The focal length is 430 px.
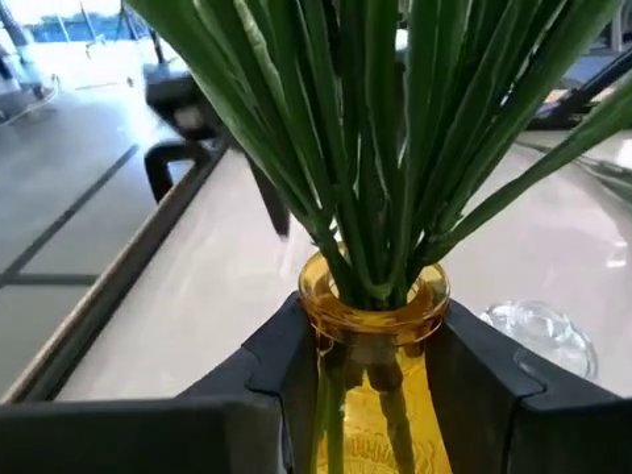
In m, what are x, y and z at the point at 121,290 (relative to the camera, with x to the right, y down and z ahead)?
(-0.191, 0.053, 0.426)

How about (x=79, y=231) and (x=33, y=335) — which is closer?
(x=33, y=335)

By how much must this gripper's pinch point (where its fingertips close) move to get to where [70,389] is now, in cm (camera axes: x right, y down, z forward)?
(-21.0, 10.1, 23.4)

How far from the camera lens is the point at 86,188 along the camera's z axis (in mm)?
2425

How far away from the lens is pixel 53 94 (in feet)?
12.470

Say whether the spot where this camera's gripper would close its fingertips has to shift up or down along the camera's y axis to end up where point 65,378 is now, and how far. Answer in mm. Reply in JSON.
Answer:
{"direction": "down", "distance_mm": 94}

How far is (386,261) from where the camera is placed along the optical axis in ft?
0.275

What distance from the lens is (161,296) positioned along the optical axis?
1.391ft

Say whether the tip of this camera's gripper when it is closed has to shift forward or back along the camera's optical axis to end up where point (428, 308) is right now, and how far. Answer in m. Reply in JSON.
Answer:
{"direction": "back", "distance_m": 0.024}

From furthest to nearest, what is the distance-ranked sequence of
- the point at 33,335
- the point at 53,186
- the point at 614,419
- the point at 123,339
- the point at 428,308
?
the point at 53,186, the point at 33,335, the point at 123,339, the point at 428,308, the point at 614,419

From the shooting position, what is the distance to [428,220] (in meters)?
0.080

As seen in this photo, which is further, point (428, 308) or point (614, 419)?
point (428, 308)

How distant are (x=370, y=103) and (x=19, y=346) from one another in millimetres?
1843

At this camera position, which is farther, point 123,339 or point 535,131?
point 535,131

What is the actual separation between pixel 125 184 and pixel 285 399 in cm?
259.9

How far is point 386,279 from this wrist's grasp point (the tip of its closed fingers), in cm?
2.7

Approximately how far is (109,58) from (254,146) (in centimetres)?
496.3

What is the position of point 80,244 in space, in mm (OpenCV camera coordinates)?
(-1078, 34, 1992)

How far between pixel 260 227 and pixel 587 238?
1.195 ft

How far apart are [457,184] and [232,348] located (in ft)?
1.056

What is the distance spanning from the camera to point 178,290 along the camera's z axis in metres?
0.429

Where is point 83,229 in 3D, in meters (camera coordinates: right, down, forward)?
(-1.119, -0.035, 2.092)

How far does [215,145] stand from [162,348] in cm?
37.5

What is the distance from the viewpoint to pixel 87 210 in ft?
7.345

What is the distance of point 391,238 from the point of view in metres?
0.080

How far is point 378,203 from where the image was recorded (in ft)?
0.256

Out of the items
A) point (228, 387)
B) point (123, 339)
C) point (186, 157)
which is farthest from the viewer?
point (186, 157)
